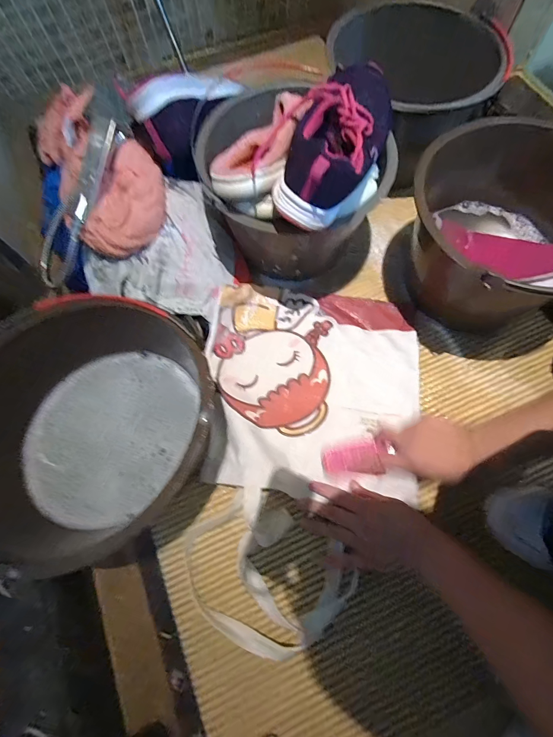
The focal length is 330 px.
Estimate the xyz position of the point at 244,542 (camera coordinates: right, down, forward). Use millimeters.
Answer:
(-43, 233, 448)

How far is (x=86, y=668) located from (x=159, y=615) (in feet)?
0.29

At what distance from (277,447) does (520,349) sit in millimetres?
422

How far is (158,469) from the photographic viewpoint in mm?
406

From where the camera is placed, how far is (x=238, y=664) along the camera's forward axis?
1.329 feet

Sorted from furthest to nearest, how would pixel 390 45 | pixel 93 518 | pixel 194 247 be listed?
pixel 390 45
pixel 194 247
pixel 93 518

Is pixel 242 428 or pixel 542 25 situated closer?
pixel 242 428

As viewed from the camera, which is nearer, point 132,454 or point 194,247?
point 132,454

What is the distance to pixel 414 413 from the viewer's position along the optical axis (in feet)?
1.65

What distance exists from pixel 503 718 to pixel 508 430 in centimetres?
35.2

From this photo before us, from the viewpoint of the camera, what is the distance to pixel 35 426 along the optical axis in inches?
16.74

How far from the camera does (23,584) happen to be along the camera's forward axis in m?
0.40

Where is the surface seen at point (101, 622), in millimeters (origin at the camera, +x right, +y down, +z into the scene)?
(-226, 329, 434)

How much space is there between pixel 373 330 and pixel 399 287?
4.50 inches

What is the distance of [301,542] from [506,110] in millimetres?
787

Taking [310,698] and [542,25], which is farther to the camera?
[542,25]

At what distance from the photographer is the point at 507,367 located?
526 mm

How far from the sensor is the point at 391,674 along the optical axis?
0.41 m

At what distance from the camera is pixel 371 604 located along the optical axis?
429mm

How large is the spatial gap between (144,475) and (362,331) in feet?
1.26

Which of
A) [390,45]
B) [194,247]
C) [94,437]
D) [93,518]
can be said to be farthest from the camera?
[390,45]

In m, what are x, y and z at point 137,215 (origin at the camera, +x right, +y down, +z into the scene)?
(-0.206, -0.227, 0.496)

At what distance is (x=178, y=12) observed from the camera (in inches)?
29.61
